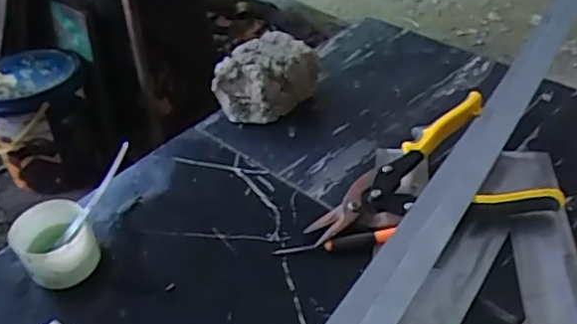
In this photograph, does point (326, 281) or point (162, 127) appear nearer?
point (326, 281)

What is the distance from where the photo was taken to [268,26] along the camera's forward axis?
5.758ft

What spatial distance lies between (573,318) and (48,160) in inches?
41.31

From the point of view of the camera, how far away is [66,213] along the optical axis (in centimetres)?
55.5

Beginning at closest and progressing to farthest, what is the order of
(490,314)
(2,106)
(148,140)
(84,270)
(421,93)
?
(490,314) → (84,270) → (421,93) → (2,106) → (148,140)

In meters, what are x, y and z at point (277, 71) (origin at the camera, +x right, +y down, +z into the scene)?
(-0.013, -0.103, 0.672)

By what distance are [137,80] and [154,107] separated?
0.311 feet

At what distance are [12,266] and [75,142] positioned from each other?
717 millimetres

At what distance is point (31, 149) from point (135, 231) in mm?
710

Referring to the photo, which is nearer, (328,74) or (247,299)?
(247,299)

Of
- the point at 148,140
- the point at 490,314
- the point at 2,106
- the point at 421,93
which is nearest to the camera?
the point at 490,314

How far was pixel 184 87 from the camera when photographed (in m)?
1.45

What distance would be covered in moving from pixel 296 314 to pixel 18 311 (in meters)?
0.25

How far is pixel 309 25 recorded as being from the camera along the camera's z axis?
1859 millimetres

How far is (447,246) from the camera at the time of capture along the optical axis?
0.54 metres

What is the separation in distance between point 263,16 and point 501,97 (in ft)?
4.11

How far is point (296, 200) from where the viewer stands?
0.61 m

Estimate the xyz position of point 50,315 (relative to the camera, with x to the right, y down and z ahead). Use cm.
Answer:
(-21.2, 13.7, 52.5)

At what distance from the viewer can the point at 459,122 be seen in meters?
0.62

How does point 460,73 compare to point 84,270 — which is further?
point 460,73

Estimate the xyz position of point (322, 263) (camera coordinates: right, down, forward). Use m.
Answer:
(0.032, 0.094, 0.545)

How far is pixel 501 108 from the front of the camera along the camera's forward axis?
2.102ft

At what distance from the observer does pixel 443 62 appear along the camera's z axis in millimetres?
780
